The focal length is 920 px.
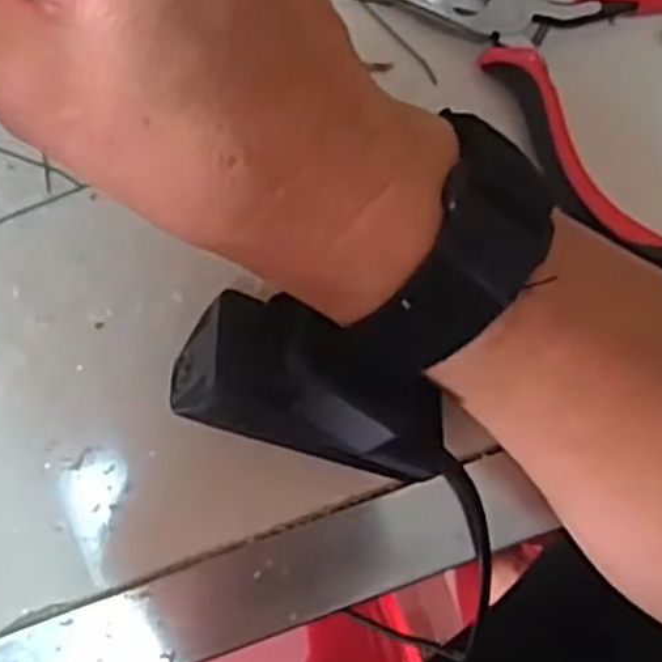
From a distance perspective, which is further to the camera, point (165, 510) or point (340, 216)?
point (165, 510)

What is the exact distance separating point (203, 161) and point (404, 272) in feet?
0.158

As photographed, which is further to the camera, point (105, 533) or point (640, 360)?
point (105, 533)

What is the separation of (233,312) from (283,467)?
0.210 feet

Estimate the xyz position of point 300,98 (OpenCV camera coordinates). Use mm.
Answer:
(-6, -44, 179)

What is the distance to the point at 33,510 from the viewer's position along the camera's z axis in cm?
25.8

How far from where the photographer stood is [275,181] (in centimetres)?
18.1

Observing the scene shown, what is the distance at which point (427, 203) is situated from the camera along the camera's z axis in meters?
0.193

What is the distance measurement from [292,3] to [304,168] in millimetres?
30

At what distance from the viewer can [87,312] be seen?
0.858 feet

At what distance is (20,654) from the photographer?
25.7cm

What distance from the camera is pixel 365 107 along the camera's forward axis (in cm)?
19.3

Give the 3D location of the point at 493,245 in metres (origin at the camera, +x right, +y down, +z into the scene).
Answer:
(0.033, -0.017, 0.194)

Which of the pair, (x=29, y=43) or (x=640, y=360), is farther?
(x=640, y=360)

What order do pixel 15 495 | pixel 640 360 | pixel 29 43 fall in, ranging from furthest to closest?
pixel 15 495
pixel 640 360
pixel 29 43

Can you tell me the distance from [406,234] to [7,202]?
12.8 centimetres

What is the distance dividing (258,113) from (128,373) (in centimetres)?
11.4

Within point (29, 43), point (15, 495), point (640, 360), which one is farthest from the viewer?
point (15, 495)

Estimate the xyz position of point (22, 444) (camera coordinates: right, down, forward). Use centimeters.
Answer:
(-9.0, 3.3, 25.9)

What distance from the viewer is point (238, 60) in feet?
0.558

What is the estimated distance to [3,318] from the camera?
0.846 feet

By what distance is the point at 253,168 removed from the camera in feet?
0.584

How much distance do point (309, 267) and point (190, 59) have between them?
0.049 meters
